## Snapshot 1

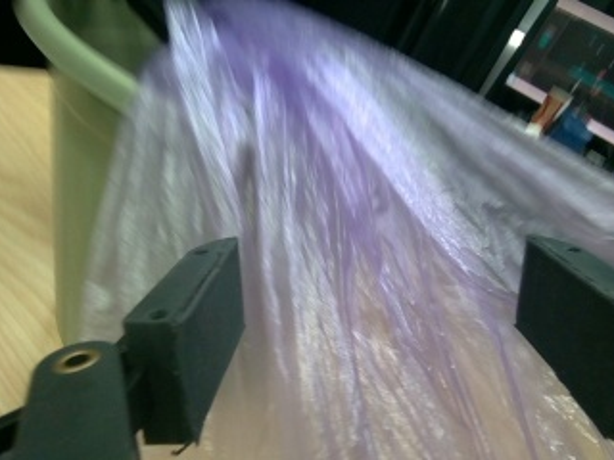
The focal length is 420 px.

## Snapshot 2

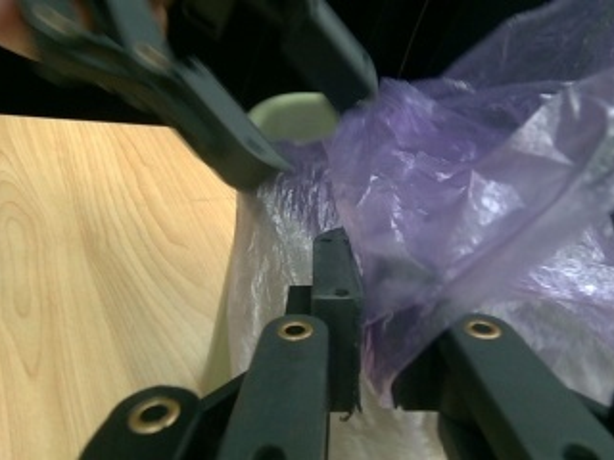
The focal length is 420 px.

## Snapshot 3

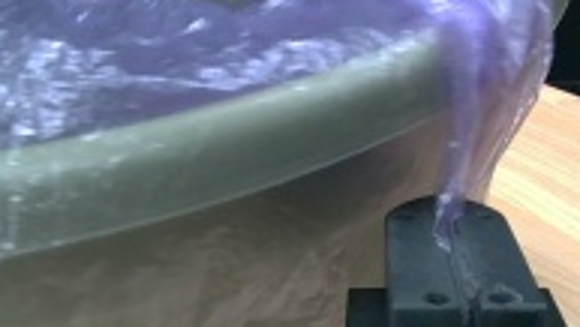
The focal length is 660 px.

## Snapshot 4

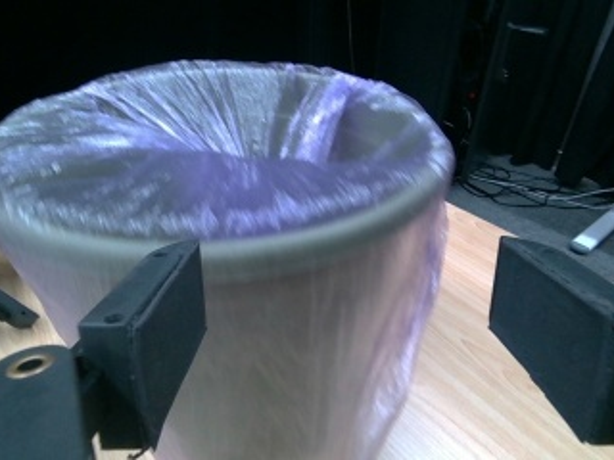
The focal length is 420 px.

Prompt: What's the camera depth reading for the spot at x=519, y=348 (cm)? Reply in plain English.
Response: Maybe 9.0 centimeters.

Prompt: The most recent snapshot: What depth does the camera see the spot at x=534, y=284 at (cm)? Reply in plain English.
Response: That's 8.3 centimeters.

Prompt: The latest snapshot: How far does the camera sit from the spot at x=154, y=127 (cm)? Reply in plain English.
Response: 25.1 centimeters.

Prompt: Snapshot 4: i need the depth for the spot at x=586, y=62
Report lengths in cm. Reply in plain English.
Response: The depth is 171.4 centimeters.

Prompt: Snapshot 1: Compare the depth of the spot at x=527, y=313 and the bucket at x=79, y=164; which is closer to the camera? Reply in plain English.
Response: Looks like the spot at x=527, y=313.

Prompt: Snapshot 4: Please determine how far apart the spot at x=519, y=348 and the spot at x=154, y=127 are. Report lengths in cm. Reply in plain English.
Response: Around 22.9 centimeters, point to point.

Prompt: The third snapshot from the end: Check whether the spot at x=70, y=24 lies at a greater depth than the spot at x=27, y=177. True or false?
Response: False.

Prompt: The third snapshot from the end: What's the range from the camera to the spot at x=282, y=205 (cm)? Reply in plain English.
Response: 14.0 centimeters.

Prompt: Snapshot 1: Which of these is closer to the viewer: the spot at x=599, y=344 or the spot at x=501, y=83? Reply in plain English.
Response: Closer: the spot at x=599, y=344

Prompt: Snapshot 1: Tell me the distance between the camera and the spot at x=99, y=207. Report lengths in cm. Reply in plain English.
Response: Maybe 19.0 centimeters.

